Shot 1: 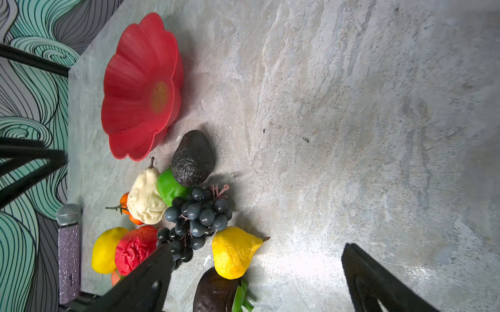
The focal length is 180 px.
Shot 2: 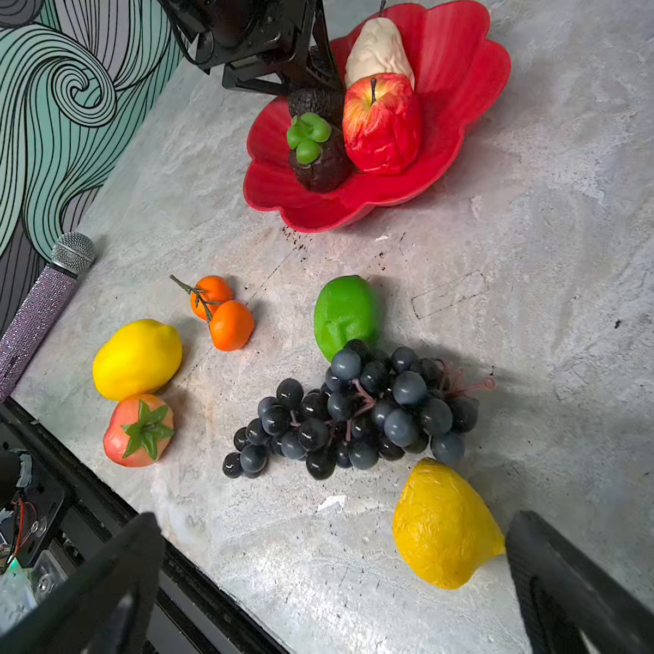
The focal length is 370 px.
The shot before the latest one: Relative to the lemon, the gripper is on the right.
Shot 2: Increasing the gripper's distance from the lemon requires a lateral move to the left.
